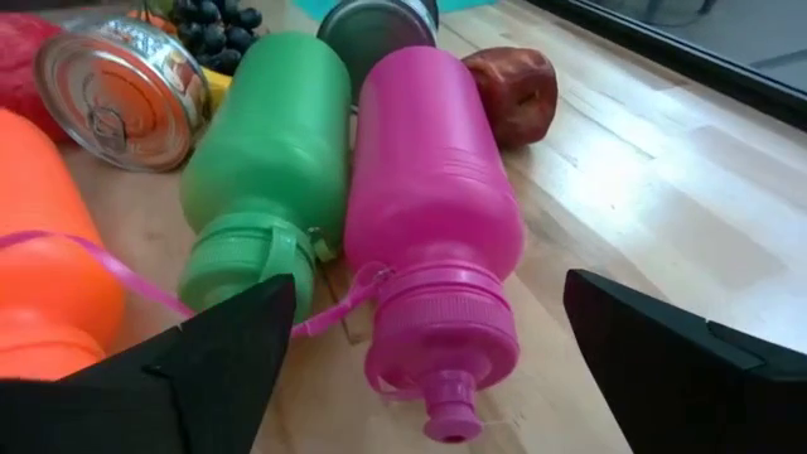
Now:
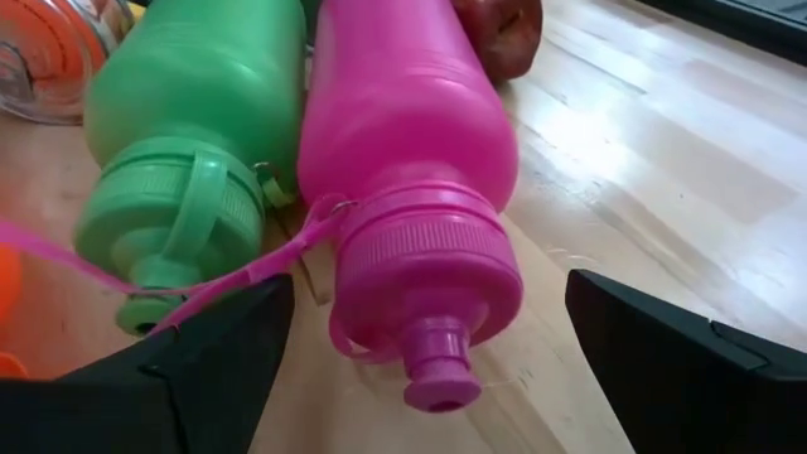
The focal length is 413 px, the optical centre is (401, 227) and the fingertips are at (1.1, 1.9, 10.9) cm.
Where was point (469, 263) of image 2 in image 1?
[478, 331]
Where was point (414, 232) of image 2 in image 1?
[436, 305]
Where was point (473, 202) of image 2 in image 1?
[483, 279]
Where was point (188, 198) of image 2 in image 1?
[268, 266]
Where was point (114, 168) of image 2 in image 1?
[209, 236]
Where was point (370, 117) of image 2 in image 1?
[404, 204]
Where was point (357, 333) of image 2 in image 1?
[388, 376]
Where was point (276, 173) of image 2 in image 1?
[325, 234]
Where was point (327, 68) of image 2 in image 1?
[368, 152]
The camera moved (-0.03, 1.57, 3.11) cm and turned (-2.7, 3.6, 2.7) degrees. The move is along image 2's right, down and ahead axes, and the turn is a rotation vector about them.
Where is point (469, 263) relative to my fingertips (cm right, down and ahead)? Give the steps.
Match in image 1: (478, 331)
Lens distortion: small
Corrected for the turn = (478, 331) rotated by (2.7, -3.6, -2.7) degrees = (455, 307)
Shift in y = 307 - 263 = 44 px
Pixels from centre = 307 - 227 = 80 px
Depth = (focal length · move down - pixels from centre · move ahead) / shift = (413 · 1.57 - 80 · 3.11) / 44 = (648.41 - 248.8) / 44 = 399.61 / 44 = 9.1 cm
Right of the camera = (x - centre x) · depth / focal length = (469 - 401) · 9.1 / 413 = 1.5 cm
Down from the camera = (y - centre y) · depth / focal length = (263 - 227) · 9.1 / 413 = 0.8 cm
From the fingertips = (right, down, depth) - fingertips = (1.5, 0.8, 9.1) - (1.1, 1.9, 10.9) = (0.4, -1.1, -1.8) cm
If I closed now, would that point be between the fingertips? maybe
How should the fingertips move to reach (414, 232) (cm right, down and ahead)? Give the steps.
Match in image 1: (436, 305)
Lens distortion: small
Corrected for the turn = (436, 305) rotated by (2.7, -3.6, -2.7) degrees = (413, 284)
Shift in y = 284 - 232 = 52 px
Pixels from centre = 284 - 227 = 57 px
Depth = (focal length · move down - pixels from centre · move ahead) / shift = (413 · 1.57 - 57 · 3.11) / 52 = (648.41 - 177.27) / 52 = 471.14 / 52 = 9.1 cm
Right of the camera = (x - centre x) · depth / focal length = (414 - 401) · 9.1 / 413 = 0.3 cm
Down from the camera = (y - centre y) · depth / focal length = (232 - 227) · 9.1 / 413 = 0.1 cm
From the fingertips = (right, down, depth) - fingertips = (0.3, 0.1, 9.1) - (1.1, 1.9, 10.9) = (-0.8, -1.8, -1.8) cm
If I closed now, would that point be between the fingertips? no
